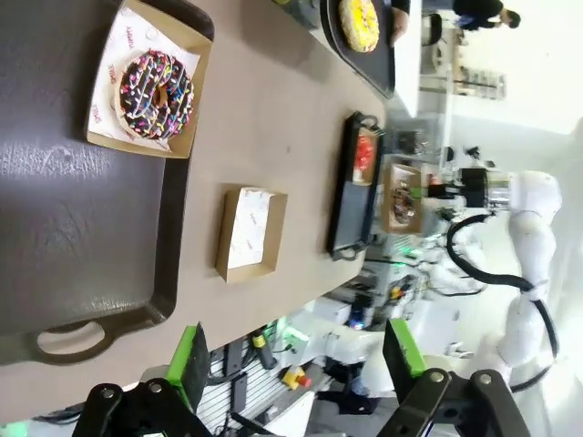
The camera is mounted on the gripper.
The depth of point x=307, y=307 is 111.1 centimetres.
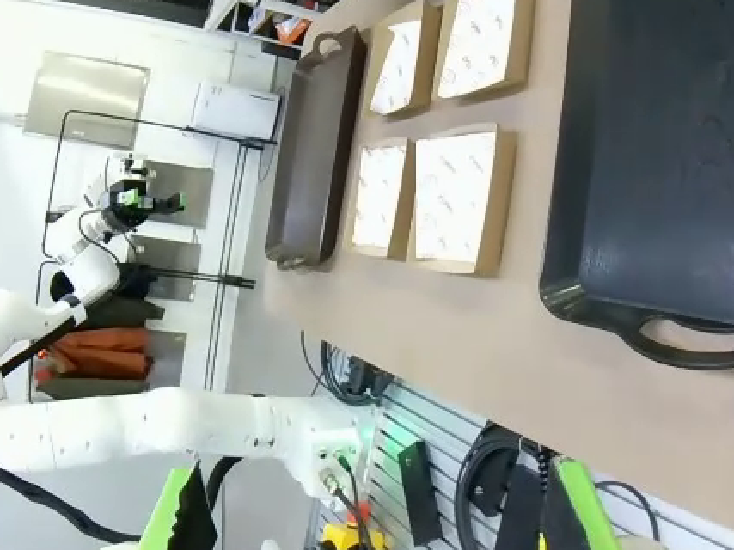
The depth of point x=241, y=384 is 413.1 centimetres.
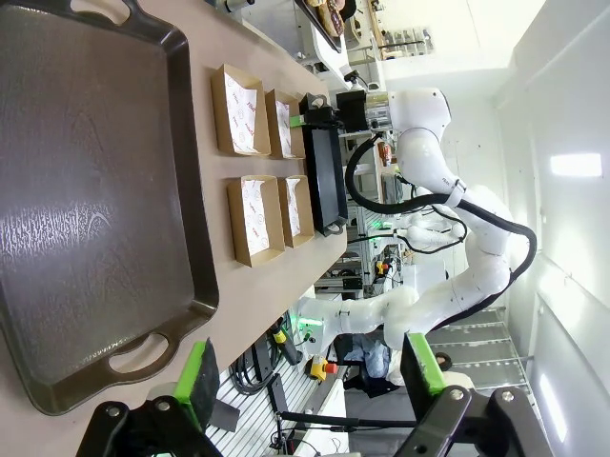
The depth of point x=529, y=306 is 360.5 centimetres.
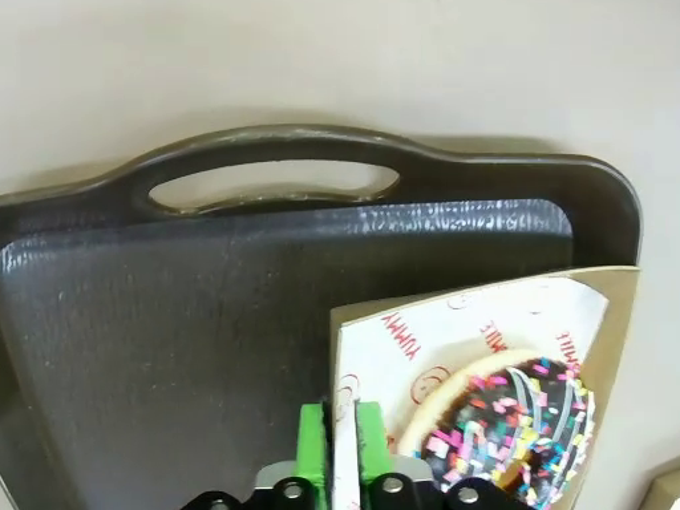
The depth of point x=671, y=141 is 18.9 centimetres.
